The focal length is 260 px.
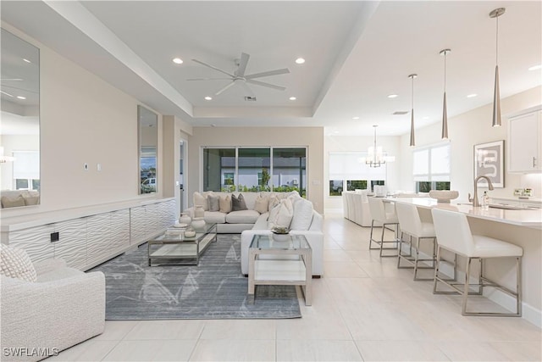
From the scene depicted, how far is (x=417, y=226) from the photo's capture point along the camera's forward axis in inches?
126

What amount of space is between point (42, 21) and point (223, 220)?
4024 mm

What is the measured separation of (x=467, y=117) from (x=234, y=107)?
584cm

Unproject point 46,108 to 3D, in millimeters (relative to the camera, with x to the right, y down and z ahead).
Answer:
(-2717, -880, 3158)

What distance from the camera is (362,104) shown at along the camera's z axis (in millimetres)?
5789

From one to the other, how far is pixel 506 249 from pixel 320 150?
240 inches

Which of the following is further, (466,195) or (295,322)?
(466,195)

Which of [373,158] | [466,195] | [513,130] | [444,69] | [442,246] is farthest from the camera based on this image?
[373,158]

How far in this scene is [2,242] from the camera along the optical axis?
2322 millimetres

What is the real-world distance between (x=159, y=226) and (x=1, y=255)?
382 centimetres

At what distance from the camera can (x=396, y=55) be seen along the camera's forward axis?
345 centimetres

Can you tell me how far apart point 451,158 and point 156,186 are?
302 inches

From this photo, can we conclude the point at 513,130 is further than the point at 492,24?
Yes

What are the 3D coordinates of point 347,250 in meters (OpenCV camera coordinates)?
(1.32, 1.20, 4.50)

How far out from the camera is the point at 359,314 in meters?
2.35

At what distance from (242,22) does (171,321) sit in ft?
10.7

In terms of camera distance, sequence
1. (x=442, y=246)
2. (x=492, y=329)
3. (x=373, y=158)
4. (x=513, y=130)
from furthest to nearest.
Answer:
(x=373, y=158), (x=513, y=130), (x=442, y=246), (x=492, y=329)

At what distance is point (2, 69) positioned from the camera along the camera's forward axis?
2576mm

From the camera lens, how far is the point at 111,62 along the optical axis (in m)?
3.60

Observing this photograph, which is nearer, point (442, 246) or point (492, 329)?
point (492, 329)

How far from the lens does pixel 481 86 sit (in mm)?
4602

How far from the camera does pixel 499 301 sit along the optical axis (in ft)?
8.23

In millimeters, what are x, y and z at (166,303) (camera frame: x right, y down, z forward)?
(-1007, 1175, 2518)
